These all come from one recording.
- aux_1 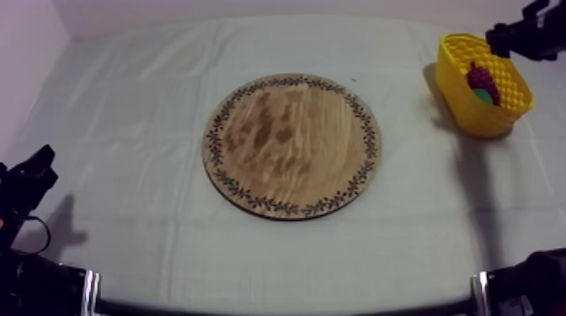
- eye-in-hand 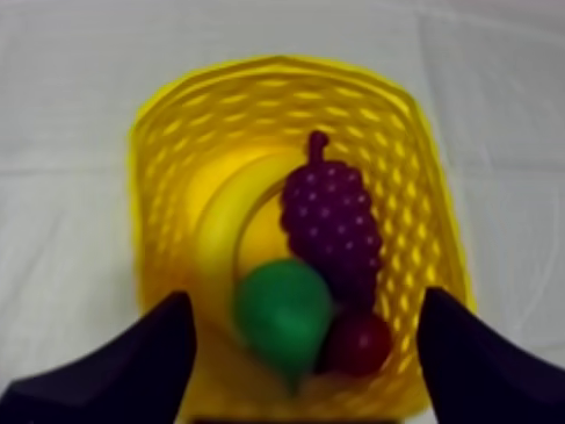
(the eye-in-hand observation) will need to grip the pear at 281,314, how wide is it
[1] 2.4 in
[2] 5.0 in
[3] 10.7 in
1

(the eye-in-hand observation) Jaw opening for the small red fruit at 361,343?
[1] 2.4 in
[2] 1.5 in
2

